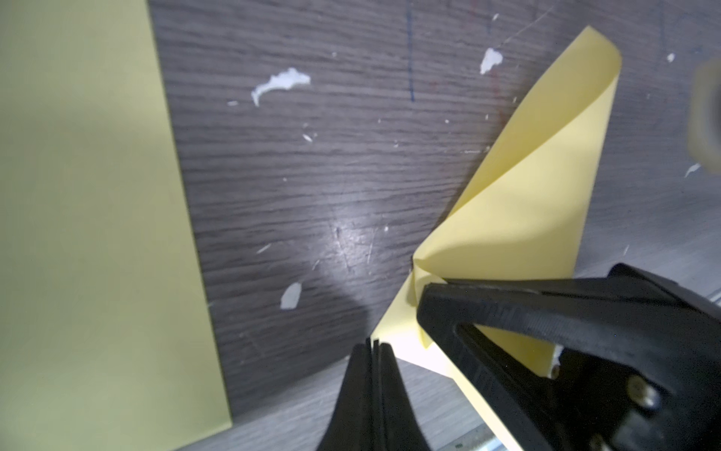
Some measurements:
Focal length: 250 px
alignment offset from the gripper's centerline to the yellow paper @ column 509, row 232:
Right 2.4 in, then up 1.4 in.
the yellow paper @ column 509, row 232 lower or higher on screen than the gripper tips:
Higher.
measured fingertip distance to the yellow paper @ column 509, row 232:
3.1 in.
